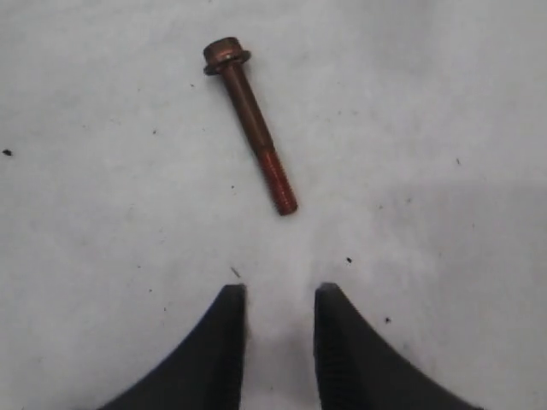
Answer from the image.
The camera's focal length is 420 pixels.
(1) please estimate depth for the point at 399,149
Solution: 16.7 cm.
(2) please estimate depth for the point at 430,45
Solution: 16.4 cm.
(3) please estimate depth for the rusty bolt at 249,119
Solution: 15.3 cm.
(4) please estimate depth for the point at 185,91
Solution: 16.4 cm.
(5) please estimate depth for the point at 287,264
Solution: 17.1 cm.
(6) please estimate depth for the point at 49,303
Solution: 17.1 cm.
